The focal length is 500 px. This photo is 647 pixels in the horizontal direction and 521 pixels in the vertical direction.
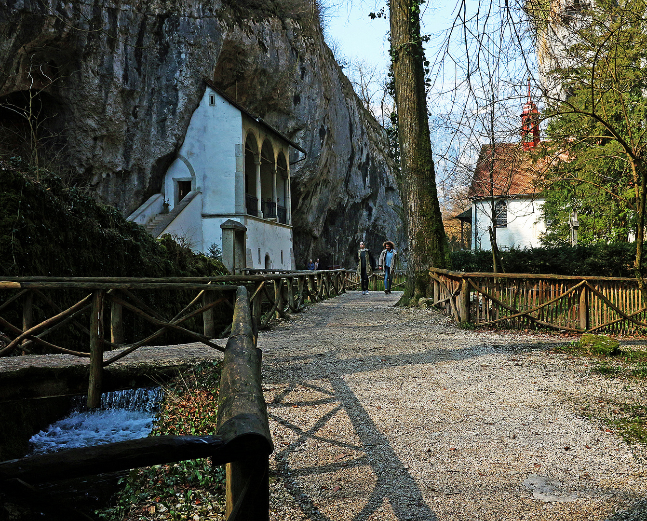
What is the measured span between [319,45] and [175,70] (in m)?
14.7

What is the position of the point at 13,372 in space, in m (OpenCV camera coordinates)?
(-3.40, 1.22, 5.45)

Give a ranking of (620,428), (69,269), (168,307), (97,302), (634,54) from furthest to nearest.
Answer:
(168,307)
(69,269)
(634,54)
(97,302)
(620,428)

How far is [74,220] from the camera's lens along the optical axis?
8898mm

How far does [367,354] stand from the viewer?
6953mm

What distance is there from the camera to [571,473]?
10.8 ft

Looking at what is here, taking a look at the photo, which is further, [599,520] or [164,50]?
[164,50]

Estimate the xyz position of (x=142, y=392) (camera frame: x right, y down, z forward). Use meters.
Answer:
(-2.11, 1.54, 5.79)

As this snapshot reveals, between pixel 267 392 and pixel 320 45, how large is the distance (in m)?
33.8

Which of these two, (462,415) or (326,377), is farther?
(326,377)

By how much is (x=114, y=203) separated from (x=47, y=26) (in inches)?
292

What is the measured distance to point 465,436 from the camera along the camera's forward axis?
3.93m

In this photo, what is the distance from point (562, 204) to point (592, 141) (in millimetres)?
11540

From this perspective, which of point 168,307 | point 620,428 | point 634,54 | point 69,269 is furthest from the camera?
point 168,307

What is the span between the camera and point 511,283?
901 centimetres

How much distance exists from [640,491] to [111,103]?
22.3 meters

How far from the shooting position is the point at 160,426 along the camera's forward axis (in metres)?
4.69

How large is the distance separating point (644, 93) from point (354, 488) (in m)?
15.3

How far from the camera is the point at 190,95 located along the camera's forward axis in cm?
2325

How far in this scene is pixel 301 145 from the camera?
103 feet

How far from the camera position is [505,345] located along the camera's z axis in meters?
7.55

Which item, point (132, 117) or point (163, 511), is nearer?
point (163, 511)

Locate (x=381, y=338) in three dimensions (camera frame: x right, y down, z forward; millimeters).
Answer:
(969, 1299, 8281)
